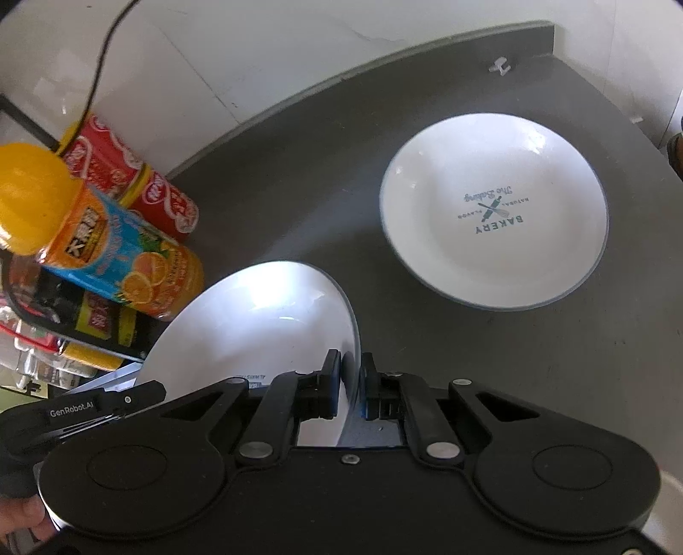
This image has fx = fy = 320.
Measured from the camera, the spot at (131, 375) is 28.4 cm away.
The camera sees the spot at (427, 495) at a depth of 4.4 cm.
In camera coordinates, the spot at (353, 73) has a depth of 28.7 cm.
Along the camera's viewing axis, the spot at (533, 138) is 21.5 cm out.
Measured in 3D, the distance from the spot at (131, 375) to the spot at (493, 314) is 36.5 cm.
In this photo, of the spot at (493, 314) and the spot at (199, 115), the one closer to the camera is the spot at (493, 314).
The spot at (523, 68) has a depth from the camera of 28.1 cm.
